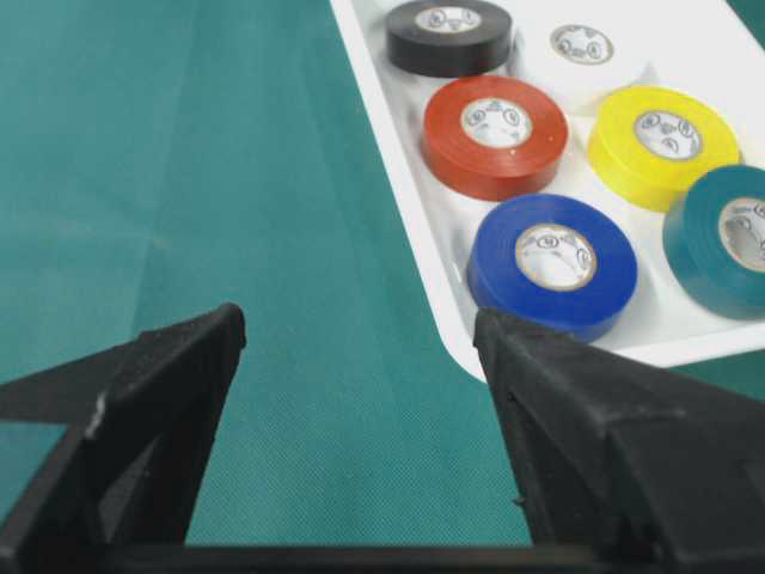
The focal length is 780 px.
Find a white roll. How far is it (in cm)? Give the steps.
Pixel: (580, 53)
Opposite edges: (512, 58), (647, 58)
Apparent size = 647 - 512 = 135 px
True size: about 7.7 cm
Distance from the camera = focal length * true size / apparent size = 780 * 7.7 / 135 = 44.5 cm
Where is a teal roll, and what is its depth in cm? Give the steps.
Pixel: (715, 226)
Opposite edges: (714, 170), (714, 311)
Apparent size = 311 - 170 = 141 px
True size: about 6.6 cm
Distance from the camera = focal length * true size / apparent size = 780 * 6.6 / 141 = 36.5 cm
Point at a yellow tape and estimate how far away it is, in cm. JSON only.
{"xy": [658, 138], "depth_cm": 40.1}
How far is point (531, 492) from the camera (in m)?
0.132
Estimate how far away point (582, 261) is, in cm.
35.4
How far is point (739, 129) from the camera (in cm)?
41.8
